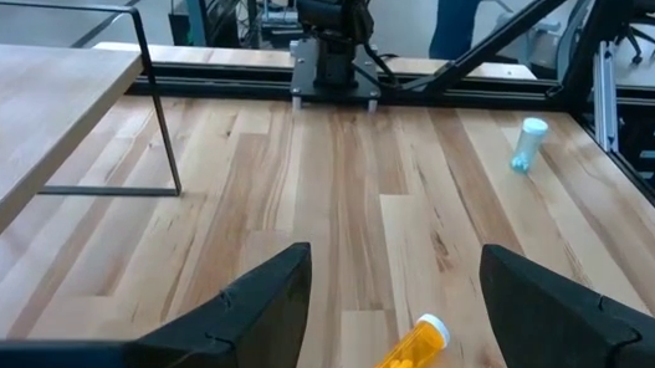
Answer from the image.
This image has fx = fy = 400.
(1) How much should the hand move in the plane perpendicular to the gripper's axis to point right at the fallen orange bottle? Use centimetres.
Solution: 1.6 right; 15.0 down
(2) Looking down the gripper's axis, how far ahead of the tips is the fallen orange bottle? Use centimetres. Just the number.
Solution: 13.3
